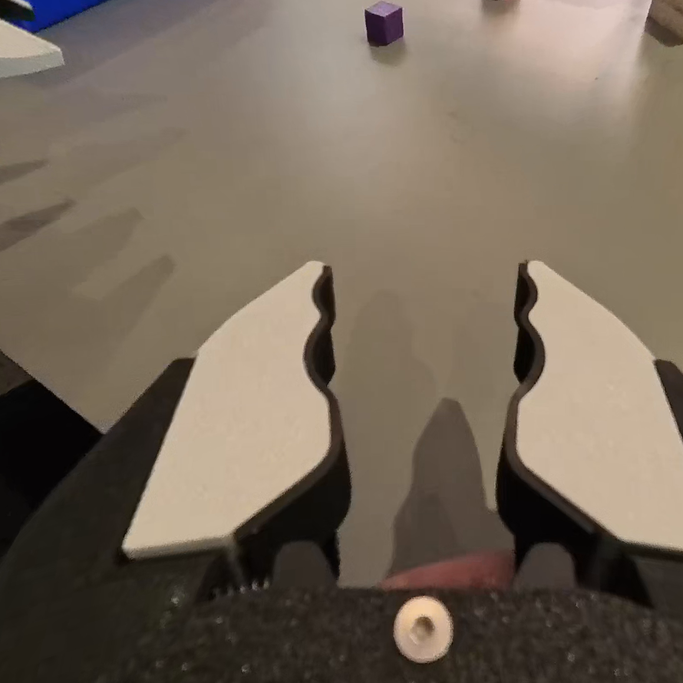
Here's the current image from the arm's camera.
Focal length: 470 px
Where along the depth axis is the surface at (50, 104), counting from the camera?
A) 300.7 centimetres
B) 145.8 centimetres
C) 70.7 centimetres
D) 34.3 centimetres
D
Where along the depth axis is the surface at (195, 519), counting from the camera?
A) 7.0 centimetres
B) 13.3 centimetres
A
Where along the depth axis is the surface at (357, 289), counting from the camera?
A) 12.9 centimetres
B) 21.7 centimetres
B
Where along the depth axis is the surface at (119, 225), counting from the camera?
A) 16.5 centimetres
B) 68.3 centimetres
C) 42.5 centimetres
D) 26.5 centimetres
D
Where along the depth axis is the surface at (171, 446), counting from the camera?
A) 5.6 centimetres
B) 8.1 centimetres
B
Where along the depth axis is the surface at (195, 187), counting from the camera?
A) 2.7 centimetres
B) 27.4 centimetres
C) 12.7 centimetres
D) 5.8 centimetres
B
